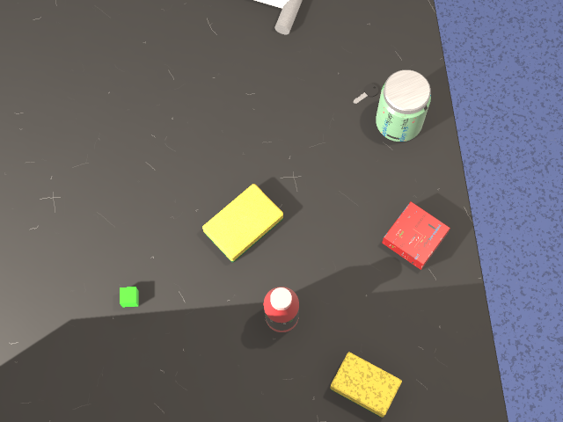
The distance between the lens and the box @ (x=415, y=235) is 4.3 feet.
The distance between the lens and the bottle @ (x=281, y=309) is 3.9 feet.
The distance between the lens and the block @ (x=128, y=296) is 4.2 feet.
